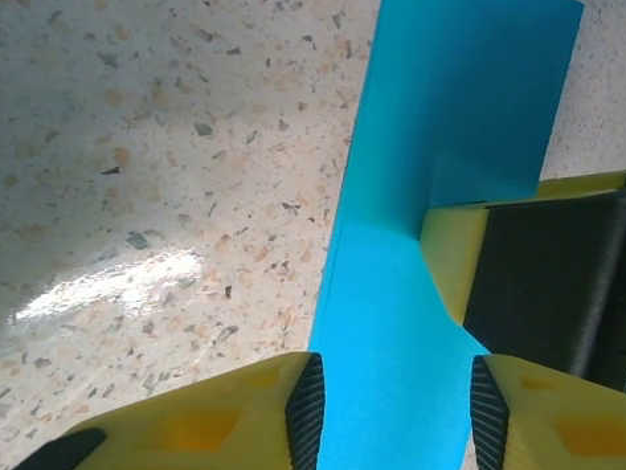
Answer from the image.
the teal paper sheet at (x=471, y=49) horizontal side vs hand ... Right
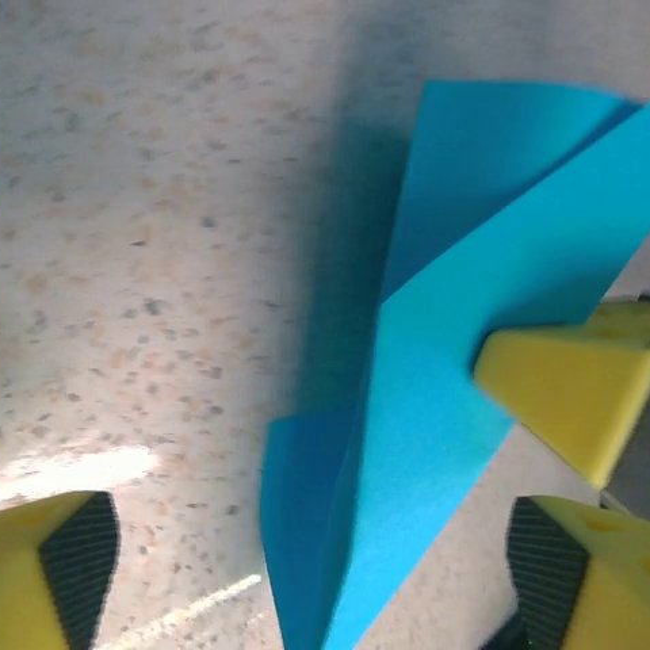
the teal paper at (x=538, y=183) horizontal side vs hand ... Right
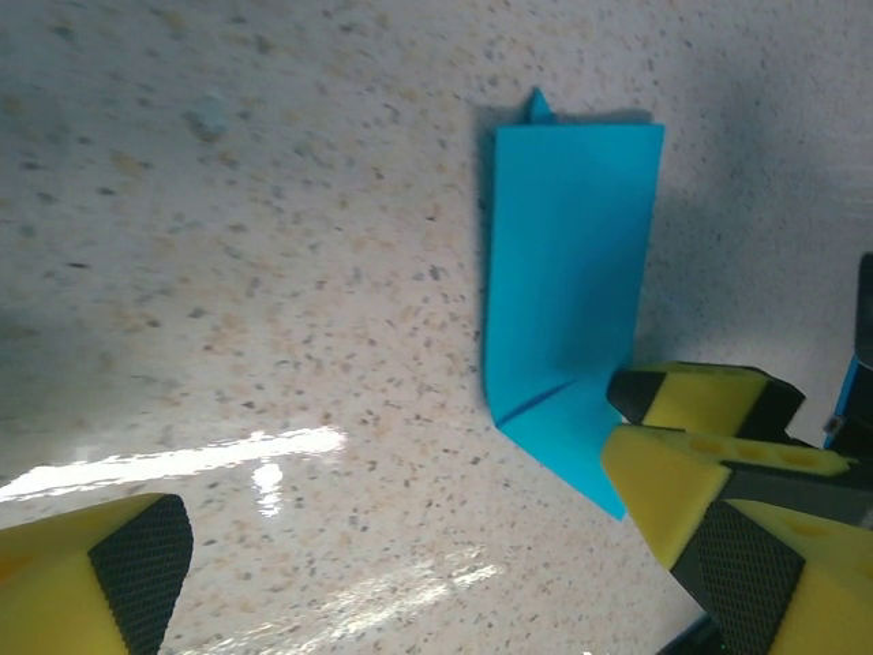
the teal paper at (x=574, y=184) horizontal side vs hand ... Right
